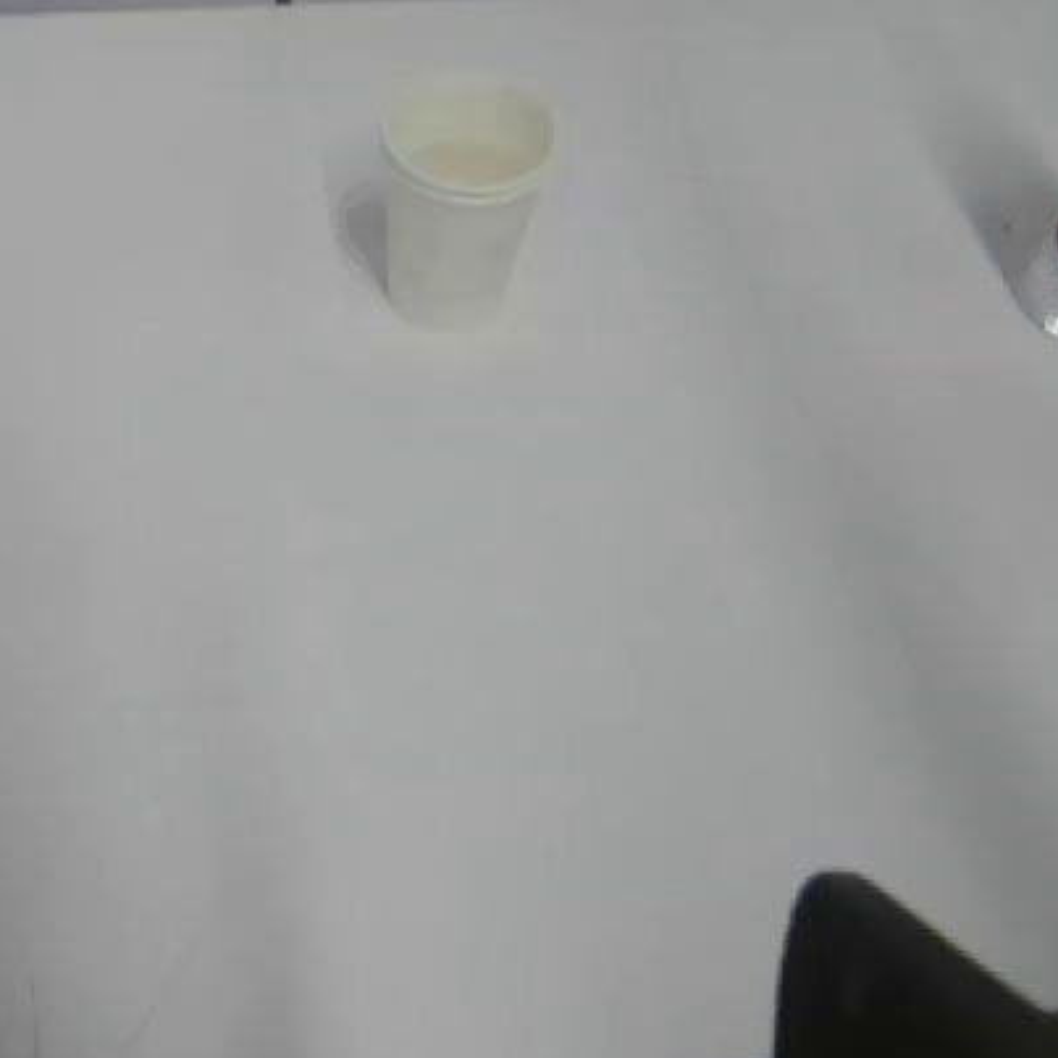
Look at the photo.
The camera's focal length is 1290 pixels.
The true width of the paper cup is six centimetres.
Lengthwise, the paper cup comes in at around ten centimetres.
